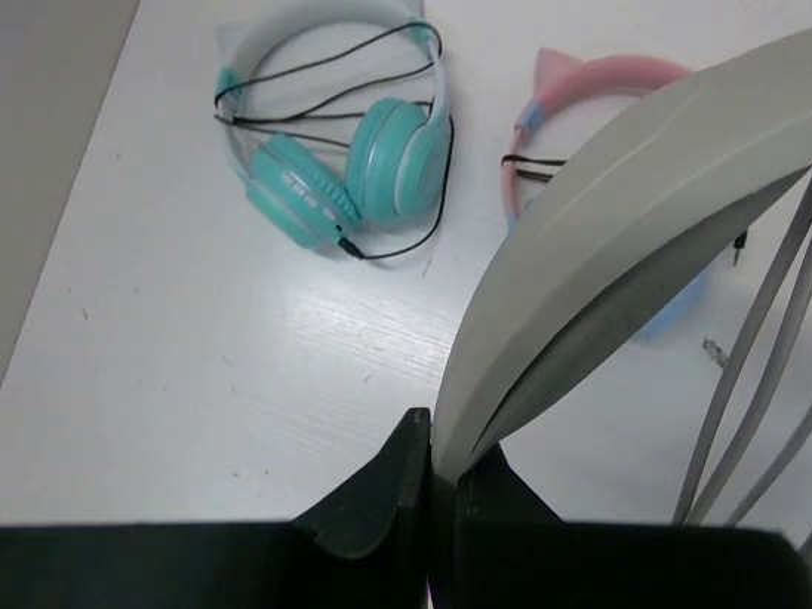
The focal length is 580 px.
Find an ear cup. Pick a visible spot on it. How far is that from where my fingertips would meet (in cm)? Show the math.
Where the fingertips would meet: pixel (450, 426), depth ≈ 14.9 cm
Ear cup: pixel (298, 191), depth ≈ 39.5 cm
Ahead = object depth − fingertip depth = 39.5 − 14.9 = 24.6 cm
Right of the fingertips ≈ -11.3 cm
Down from the fingertips ≈ -13.2 cm
Distance = √(ahead² + right² + down²) = √(24.6² + (-11.3)² + (-13.2)²) = 30.1 cm
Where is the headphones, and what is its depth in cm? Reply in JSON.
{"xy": [400, 148], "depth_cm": 39.2}
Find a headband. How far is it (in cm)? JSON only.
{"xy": [271, 25], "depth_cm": 45.0}
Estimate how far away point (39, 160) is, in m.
0.44
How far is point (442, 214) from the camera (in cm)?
46.4
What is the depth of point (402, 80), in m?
0.46
